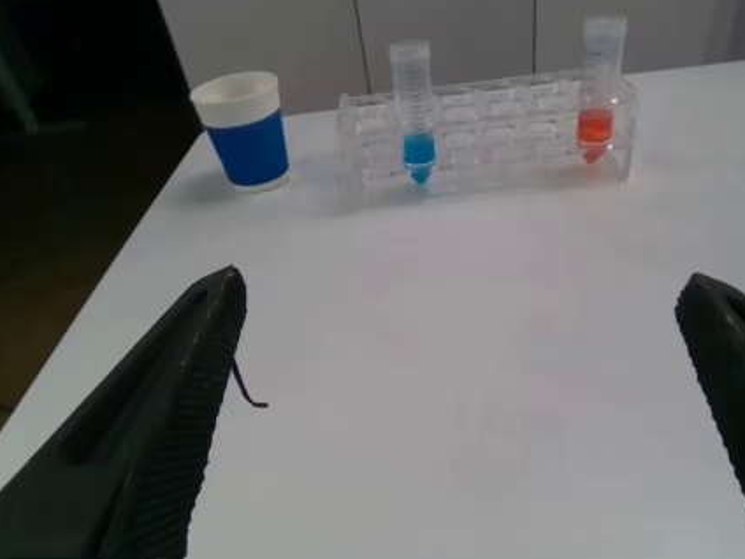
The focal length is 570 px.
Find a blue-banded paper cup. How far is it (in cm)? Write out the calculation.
Location: (239, 134)
Edge pixels: (231, 74), (247, 190)
Apparent size = √((247 − 231)² + (190 − 74)²) = 117 px
Actual size ≈ 10.8 cm
Depth = focal length × actual size / apparent size = 570 × 10.8 / 117 = 52.6 cm
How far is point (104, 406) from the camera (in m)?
0.079
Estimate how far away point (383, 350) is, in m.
0.355
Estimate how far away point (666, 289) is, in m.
0.366
